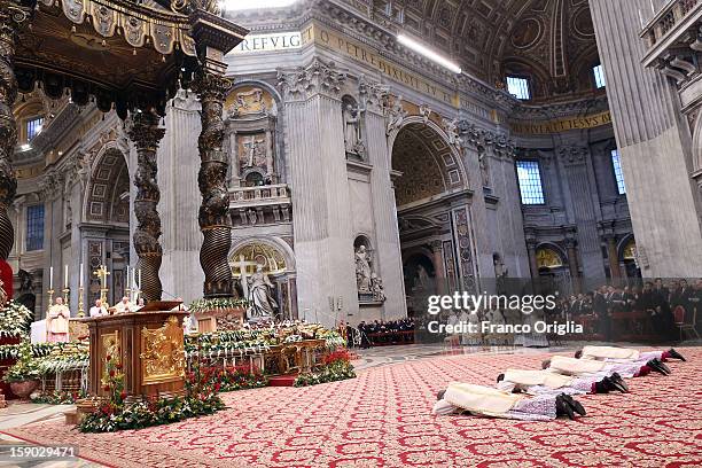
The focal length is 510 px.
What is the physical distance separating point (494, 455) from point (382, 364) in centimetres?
753

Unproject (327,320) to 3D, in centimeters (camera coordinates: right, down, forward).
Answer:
(-70, 258, 1508)

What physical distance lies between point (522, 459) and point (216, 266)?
5.43 meters

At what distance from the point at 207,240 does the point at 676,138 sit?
9518 millimetres

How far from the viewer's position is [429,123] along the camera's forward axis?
21.0m

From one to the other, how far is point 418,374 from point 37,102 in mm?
26197

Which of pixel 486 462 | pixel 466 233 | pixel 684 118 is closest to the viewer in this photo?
pixel 486 462

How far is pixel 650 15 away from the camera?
10828 millimetres

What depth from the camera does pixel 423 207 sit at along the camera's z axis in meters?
23.5

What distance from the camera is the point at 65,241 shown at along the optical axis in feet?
72.4

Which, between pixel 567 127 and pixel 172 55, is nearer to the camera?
pixel 172 55

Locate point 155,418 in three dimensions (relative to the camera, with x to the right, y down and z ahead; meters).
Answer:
(-1.69, 1.59, 4.36)

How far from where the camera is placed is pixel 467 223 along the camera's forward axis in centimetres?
2161

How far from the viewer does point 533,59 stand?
28.0m

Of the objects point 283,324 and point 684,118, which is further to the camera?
point 684,118

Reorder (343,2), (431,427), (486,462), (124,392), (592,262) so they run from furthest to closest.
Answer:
(592,262) > (343,2) > (124,392) > (431,427) > (486,462)

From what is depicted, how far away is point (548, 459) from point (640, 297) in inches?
341

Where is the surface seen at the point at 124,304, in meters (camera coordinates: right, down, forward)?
(-3.82, 1.19, 8.51)

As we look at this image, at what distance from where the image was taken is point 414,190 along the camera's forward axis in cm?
2386

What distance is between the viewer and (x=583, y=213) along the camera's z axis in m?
26.6

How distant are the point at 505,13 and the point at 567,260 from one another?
43.4 feet

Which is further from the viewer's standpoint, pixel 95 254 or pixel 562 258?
pixel 562 258

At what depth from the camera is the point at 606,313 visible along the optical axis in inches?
404
